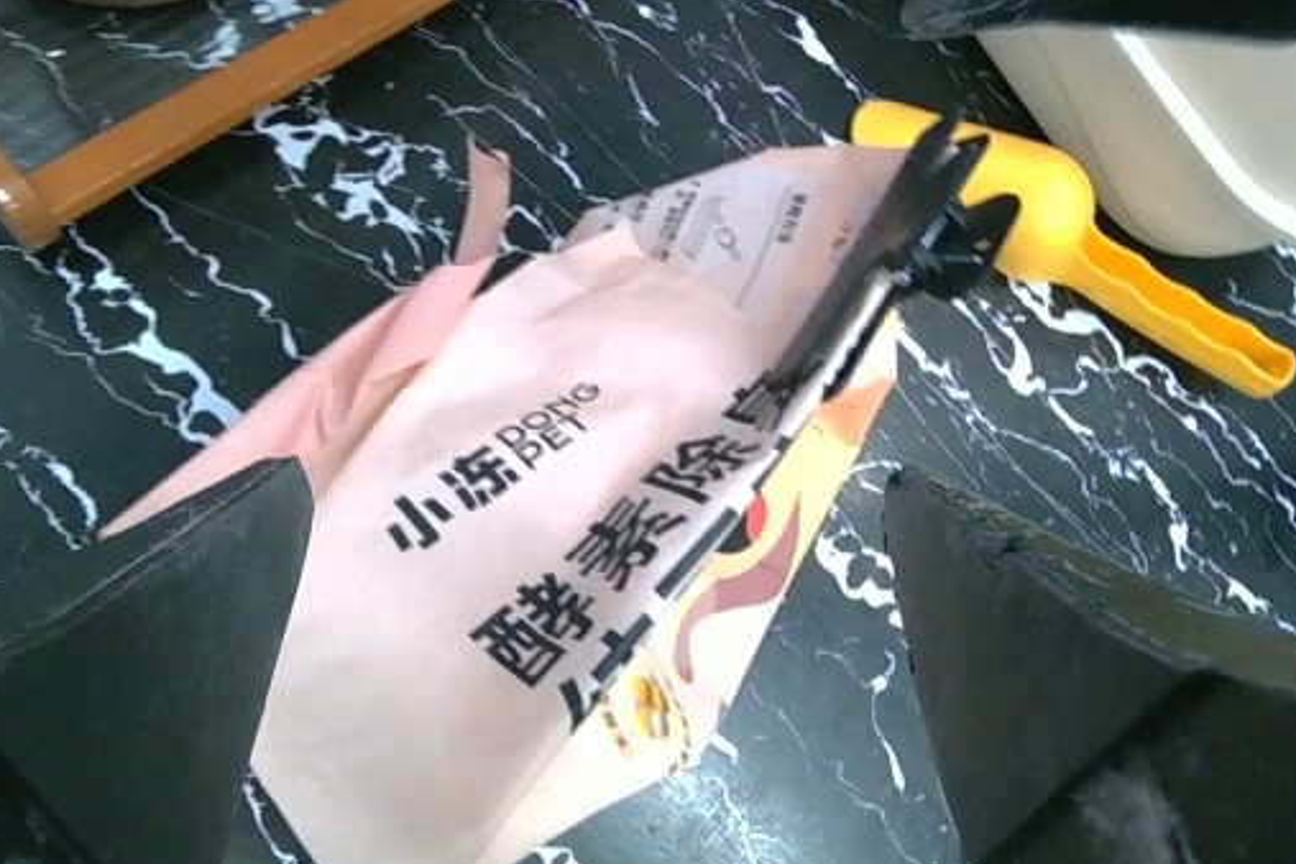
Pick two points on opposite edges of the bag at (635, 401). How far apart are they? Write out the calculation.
Real size ≈ 23.6 cm
Endpoints: (265, 786), (877, 152)
Apparent size = √((877 − 265)² + (786 − 152)²) = 881 px
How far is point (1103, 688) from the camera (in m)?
0.08
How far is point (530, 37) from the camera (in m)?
0.44
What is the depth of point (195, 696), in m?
0.11
